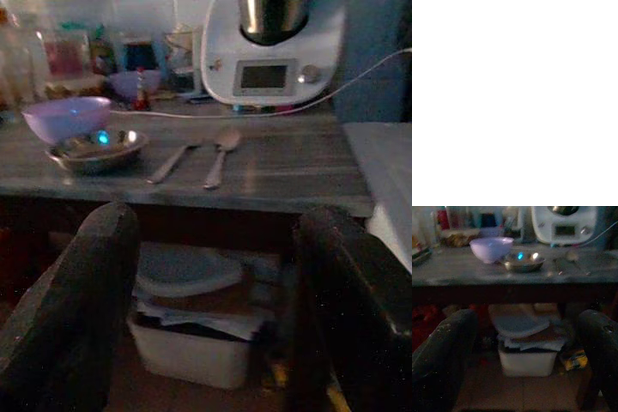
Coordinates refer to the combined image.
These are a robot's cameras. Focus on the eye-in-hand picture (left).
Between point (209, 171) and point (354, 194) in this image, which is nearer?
point (354, 194)

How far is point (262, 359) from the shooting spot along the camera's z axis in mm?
885

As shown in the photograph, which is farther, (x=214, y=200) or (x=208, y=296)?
(x=208, y=296)

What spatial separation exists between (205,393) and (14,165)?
0.745 m

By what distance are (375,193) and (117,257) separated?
0.346 meters

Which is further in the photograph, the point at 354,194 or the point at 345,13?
the point at 345,13

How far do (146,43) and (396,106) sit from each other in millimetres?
669

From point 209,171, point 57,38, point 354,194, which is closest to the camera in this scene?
point 354,194

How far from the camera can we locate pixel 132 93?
843 millimetres

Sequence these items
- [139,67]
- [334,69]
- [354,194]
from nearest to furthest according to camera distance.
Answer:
[354,194] < [334,69] < [139,67]

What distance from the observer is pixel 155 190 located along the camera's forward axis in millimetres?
399

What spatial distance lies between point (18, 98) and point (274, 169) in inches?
30.37

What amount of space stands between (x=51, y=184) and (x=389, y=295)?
1.434 ft

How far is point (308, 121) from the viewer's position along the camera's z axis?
2.020 ft

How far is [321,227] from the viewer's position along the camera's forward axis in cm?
8.7

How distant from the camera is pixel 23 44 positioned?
92.4 centimetres

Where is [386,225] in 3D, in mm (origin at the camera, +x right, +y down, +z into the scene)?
(157, 17, 311)

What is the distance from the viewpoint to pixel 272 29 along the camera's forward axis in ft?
2.263

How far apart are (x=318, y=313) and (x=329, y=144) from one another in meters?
0.455

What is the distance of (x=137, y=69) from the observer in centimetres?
96.0

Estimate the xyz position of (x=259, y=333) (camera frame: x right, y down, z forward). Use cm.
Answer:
(12.1, 29.1, 80.8)

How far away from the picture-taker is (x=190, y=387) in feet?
3.061

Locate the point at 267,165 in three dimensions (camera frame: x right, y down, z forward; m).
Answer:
(0.077, -0.052, 0.446)
